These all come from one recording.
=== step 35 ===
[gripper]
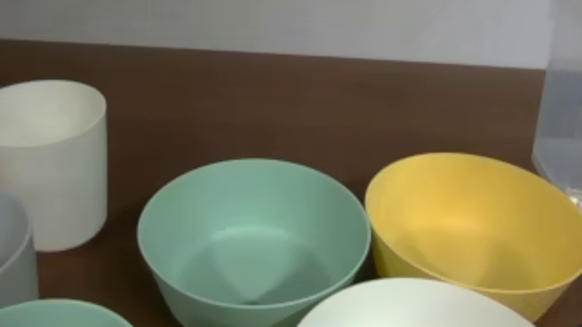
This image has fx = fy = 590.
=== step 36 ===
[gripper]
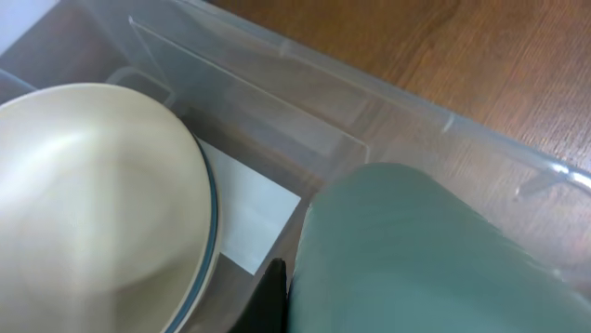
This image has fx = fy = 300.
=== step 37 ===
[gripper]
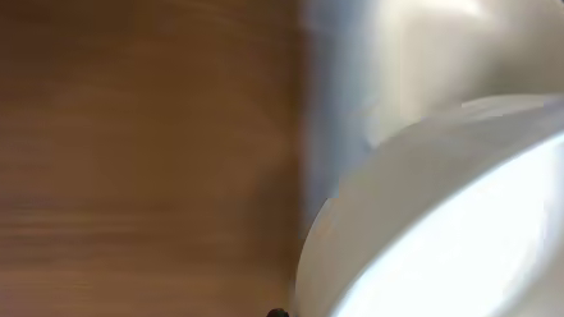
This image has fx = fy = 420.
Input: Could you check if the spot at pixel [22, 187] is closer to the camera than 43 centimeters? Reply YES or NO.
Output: YES
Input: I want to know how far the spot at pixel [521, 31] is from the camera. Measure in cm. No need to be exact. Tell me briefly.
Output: About 33 centimeters from the camera.
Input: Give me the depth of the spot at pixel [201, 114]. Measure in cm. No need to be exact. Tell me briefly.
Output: Maybe 31 centimeters.
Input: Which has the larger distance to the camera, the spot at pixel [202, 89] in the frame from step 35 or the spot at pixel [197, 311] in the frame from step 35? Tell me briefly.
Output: The spot at pixel [202, 89] in the frame from step 35, by depth.
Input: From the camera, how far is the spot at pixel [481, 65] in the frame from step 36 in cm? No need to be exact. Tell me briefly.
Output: About 28 centimeters from the camera.
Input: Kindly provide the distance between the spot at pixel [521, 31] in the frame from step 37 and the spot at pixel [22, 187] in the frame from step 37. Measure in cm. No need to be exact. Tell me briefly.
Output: 39 centimeters
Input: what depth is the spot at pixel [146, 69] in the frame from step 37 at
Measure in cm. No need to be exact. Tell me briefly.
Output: It's roughly 30 centimeters from the lens.
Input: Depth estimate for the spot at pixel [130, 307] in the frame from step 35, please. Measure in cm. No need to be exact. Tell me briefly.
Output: The camera is 32 centimeters from the spot at pixel [130, 307] in the frame from step 35.
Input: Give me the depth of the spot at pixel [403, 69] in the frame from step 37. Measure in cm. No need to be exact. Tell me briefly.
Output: It's roughly 32 centimeters from the lens.
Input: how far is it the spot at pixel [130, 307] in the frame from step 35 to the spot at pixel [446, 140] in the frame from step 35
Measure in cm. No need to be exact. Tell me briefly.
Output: approx 29 centimeters
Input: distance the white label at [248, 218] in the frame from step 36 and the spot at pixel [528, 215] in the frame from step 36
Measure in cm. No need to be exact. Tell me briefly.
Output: 22 centimeters or so.
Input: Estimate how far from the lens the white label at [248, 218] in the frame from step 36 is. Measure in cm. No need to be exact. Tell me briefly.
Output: About 25 centimeters.
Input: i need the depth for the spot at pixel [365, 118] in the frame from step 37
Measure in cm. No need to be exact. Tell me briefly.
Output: Estimated at 34 centimeters.
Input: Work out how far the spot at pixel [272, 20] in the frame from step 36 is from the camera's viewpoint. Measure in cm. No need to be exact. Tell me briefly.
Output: Looks like 33 centimeters.
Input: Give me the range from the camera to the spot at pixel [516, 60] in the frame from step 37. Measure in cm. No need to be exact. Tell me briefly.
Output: 34 centimeters.
